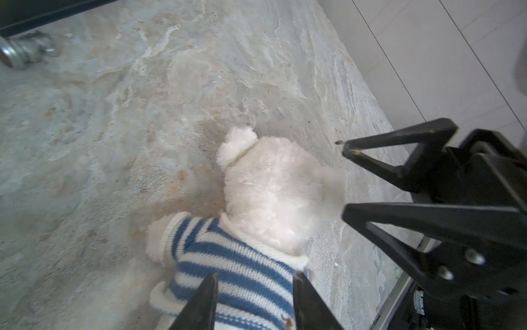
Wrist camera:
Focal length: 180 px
- left or right from the fingertips to the teddy bear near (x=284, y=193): Right
- forward distance from fingertips along the gripper's axis to the teddy bear: 3.6 in
